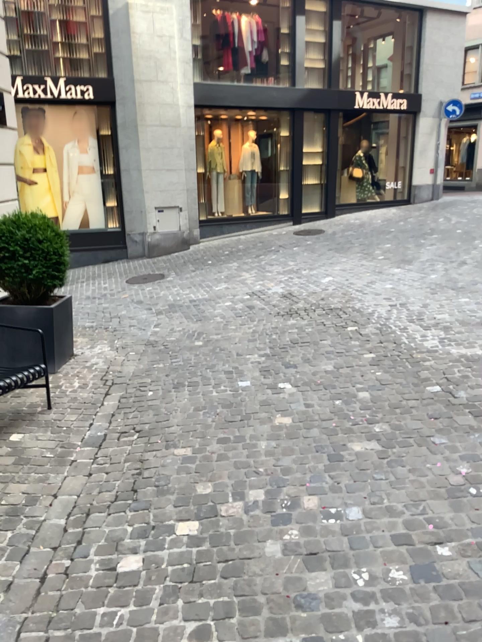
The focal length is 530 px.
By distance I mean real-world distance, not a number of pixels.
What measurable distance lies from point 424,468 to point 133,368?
2.66m

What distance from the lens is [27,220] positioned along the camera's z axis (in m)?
4.70

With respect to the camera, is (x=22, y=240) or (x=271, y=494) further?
(x=22, y=240)

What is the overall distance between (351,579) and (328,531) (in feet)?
0.97

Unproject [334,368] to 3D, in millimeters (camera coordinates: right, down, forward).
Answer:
(754, 440, 4266)

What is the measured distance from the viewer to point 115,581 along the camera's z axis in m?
2.14

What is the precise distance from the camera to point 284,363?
4.48 metres

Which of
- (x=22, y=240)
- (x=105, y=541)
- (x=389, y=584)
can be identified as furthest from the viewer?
(x=22, y=240)

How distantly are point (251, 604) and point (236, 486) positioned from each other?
794 mm

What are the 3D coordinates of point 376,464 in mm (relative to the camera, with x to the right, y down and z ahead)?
(729, 801, 2836)

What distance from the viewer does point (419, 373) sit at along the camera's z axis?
4008 millimetres

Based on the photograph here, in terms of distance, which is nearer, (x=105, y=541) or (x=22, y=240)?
(x=105, y=541)

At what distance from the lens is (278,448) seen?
3.09 metres

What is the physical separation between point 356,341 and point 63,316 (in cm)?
266

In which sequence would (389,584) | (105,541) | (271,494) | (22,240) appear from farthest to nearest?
1. (22,240)
2. (271,494)
3. (105,541)
4. (389,584)

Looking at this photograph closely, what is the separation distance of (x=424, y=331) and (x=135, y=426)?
2839mm

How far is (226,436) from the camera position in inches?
130

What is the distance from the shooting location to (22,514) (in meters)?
2.62

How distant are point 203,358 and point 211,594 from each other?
2.80 meters

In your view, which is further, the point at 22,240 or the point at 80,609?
the point at 22,240

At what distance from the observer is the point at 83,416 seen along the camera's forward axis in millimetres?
3736

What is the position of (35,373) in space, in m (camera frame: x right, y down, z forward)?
(-1.73, 0.51, 4.50)

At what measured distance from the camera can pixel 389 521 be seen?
235 cm
